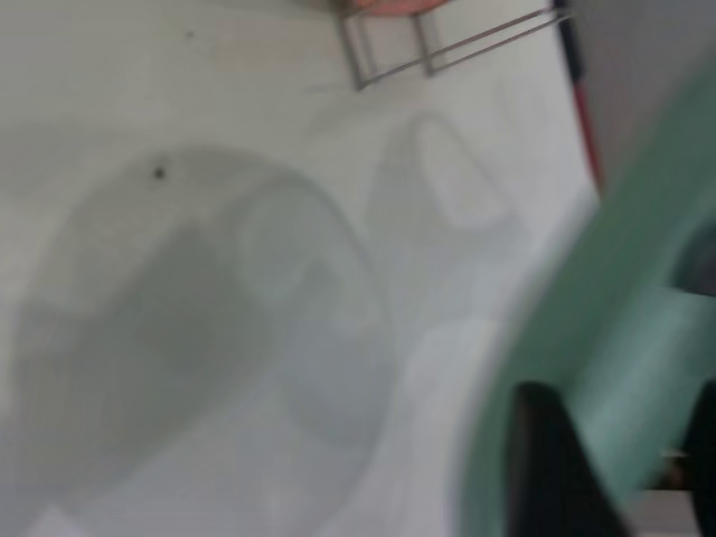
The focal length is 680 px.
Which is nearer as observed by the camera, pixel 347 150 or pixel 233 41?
pixel 233 41

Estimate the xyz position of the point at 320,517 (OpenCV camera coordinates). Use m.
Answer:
(-0.020, 0.110, 0.313)

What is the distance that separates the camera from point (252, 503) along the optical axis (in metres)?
0.28

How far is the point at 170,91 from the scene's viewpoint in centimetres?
27.0

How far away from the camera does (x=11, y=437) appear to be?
0.21 m

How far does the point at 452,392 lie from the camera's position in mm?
420

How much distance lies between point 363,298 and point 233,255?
0.296 feet

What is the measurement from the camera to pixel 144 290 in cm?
25.0

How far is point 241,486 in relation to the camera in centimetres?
27.8

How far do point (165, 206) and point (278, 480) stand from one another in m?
0.12

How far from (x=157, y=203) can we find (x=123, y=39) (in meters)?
0.06

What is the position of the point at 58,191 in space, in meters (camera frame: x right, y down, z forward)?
(-0.101, -0.028, 0.228)

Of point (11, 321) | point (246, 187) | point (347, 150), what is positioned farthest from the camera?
point (347, 150)

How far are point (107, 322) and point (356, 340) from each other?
0.14m

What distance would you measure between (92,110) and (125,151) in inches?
0.70

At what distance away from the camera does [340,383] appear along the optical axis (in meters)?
0.34

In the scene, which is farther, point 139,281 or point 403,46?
point 403,46

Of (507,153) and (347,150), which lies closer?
(347,150)

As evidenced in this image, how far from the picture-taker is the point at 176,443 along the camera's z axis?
25.5cm

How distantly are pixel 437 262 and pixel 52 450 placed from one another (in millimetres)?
259

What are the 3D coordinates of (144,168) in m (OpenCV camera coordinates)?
(-0.082, -0.040, 0.256)

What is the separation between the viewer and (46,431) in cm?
21.6

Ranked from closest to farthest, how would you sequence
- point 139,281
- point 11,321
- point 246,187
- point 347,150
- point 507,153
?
1. point 11,321
2. point 139,281
3. point 246,187
4. point 347,150
5. point 507,153
